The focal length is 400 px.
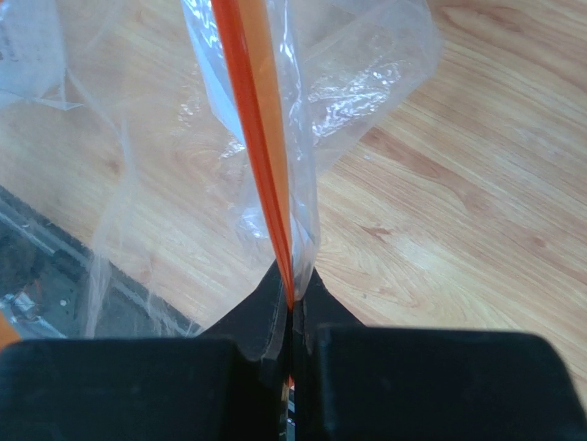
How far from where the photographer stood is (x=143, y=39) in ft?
1.06

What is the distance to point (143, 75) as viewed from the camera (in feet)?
1.10

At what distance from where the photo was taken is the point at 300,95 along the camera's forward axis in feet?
0.92

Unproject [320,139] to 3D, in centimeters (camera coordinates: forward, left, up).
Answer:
(29.5, -2.0, 6.1)

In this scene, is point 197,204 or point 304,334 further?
point 197,204

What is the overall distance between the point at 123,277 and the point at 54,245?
0.331ft

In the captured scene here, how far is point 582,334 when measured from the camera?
0.28 m

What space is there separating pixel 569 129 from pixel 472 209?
0.07m

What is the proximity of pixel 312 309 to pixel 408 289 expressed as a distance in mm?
245

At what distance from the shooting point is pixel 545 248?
0.892 feet

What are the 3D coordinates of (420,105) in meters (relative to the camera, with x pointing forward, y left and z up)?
(0.268, -0.086, 0.078)

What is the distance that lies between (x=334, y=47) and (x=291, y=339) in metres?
0.23

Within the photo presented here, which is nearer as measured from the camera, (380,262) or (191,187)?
(380,262)

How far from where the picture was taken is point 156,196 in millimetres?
380

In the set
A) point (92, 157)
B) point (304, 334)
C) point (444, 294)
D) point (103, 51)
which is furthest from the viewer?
point (92, 157)

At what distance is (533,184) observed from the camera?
0.26 m

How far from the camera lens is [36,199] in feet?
1.46
